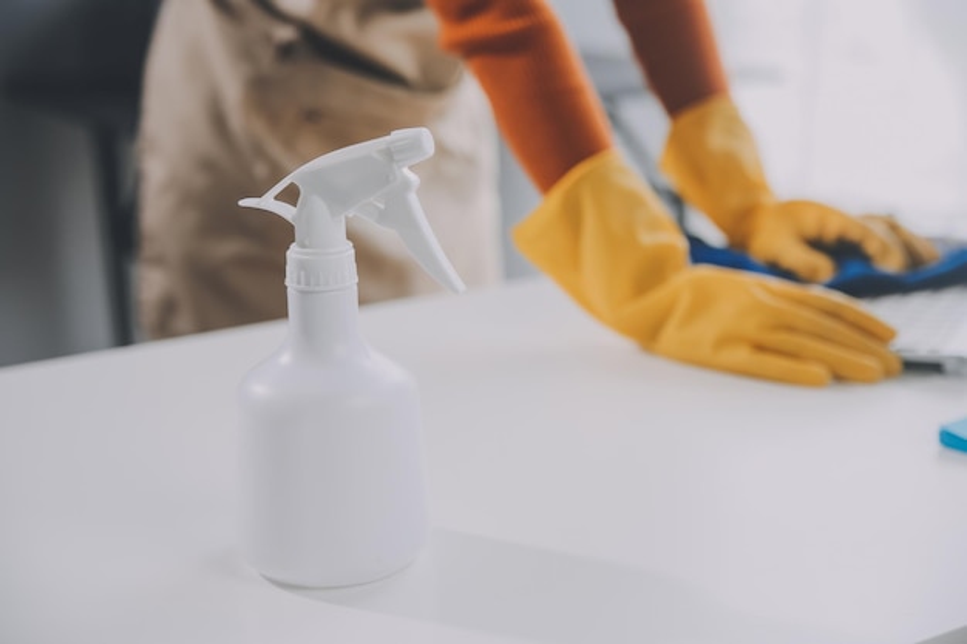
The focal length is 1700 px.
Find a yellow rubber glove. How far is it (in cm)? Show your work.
Pixel: (683, 297)
Opposite edges: (532, 213), (893, 374)
Apparent size = √((893 − 532)² + (374 − 213)²) = 395 px
Physical size ≈ 26.5 cm
Depth = focal length × physical size ÷ apparent size = 1700 × 26.5 ÷ 395 = 114.1 cm
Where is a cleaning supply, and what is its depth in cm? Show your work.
Pixel: (339, 385)
Opposite edges: (320, 586), (360, 144)
Apparent size = √((360 − 320)² + (586 − 144)²) = 444 px
Physical size ≈ 20.2 cm
Depth = focal length × physical size ÷ apparent size = 1700 × 20.2 ÷ 444 = 77.3 cm
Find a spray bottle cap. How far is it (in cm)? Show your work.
Pixel: (363, 196)
Opposite edges: (295, 232), (419, 184)
Apparent size = √((419 − 295)² + (232 − 184)²) = 133 px
Physical size ≈ 6.0 cm
Depth = focal length × physical size ÷ apparent size = 1700 × 6.0 ÷ 133 = 76.7 cm
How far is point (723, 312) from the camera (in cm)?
111.4
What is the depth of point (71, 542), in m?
0.861
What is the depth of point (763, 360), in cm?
108.9
